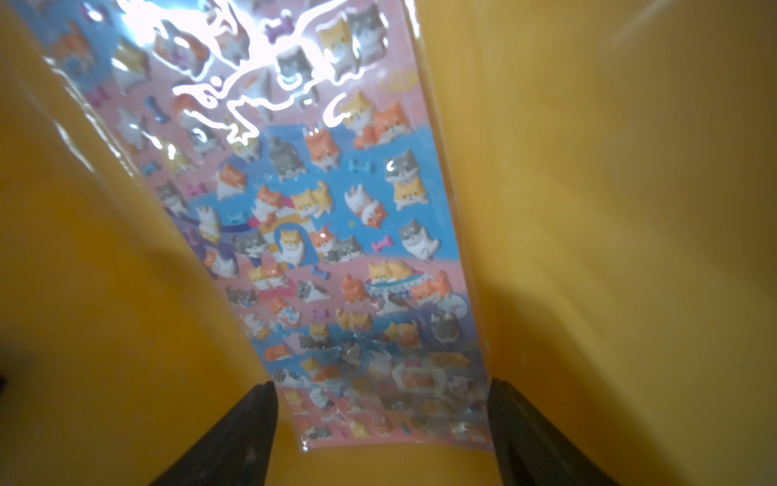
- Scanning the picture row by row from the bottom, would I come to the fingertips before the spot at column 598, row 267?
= yes
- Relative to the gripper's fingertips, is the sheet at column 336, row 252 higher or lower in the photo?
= higher
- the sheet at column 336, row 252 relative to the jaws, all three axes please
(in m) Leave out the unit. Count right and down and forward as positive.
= -0.018, -0.040, +0.026
